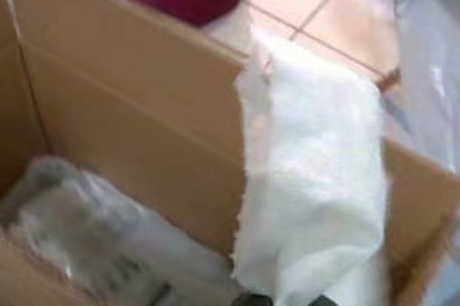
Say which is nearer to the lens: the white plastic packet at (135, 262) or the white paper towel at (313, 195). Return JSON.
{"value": "white paper towel"}

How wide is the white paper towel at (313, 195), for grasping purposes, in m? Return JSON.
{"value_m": 0.023}

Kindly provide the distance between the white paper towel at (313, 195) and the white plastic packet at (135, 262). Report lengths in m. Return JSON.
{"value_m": 0.539}

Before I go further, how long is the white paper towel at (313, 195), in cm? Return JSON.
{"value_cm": 4.1}

